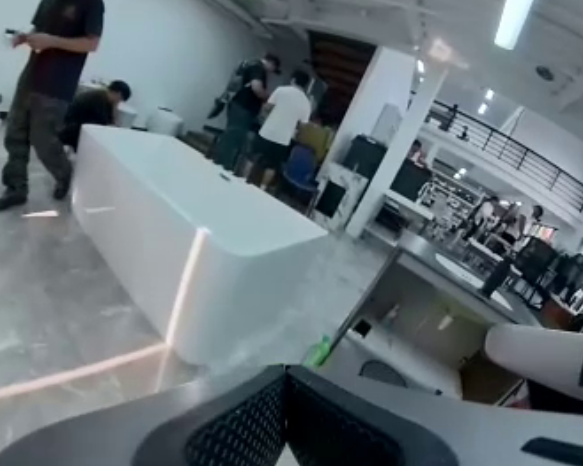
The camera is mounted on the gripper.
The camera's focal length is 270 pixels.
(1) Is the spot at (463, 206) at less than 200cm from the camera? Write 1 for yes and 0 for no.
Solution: 0
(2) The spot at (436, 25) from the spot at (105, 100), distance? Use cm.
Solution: 389.3cm
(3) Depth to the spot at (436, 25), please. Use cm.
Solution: 260.3cm
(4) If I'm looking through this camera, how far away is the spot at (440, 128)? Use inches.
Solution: 152.3in
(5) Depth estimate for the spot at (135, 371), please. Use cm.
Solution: 85.8cm
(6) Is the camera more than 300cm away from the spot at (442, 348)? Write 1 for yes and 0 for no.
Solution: 0
